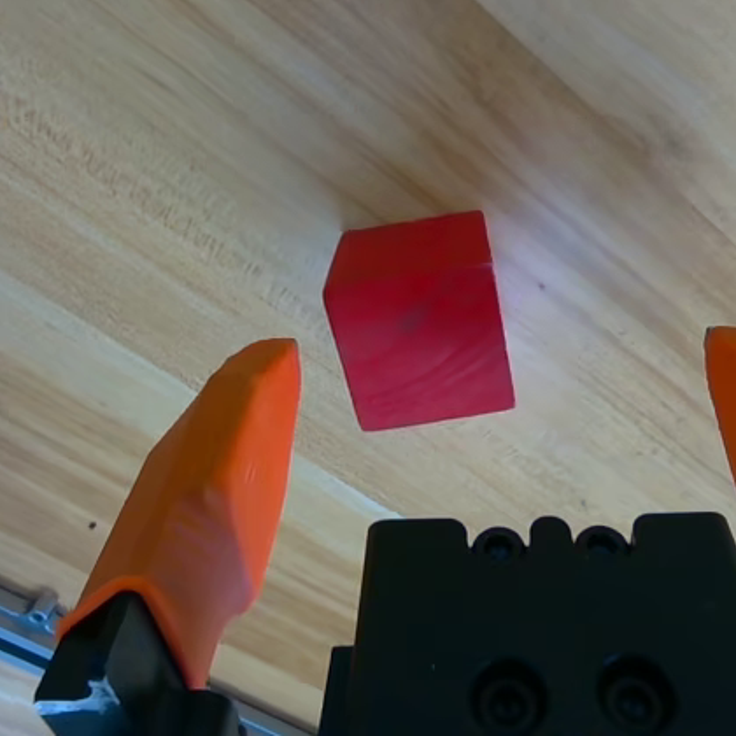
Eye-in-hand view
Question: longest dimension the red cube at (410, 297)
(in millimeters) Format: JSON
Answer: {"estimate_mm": 53}

